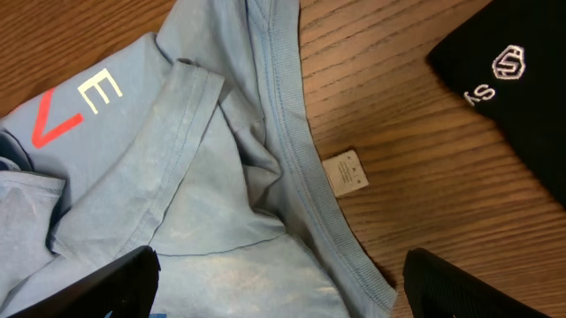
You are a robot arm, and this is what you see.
For the fingers to line up with the small white tag, the hand should shift 42 mm to the right.
The axial distance from the jaws to the white logo @ (508,65) is 85 mm.
The lateral correction needed for the white logo @ (508,65) is to the right.
The fingertips would come level with the small white tag after a forward move of 104 mm.
In the gripper's frame, the white logo @ (508,65)'s up/down displacement from the approach line is 53 mm up.
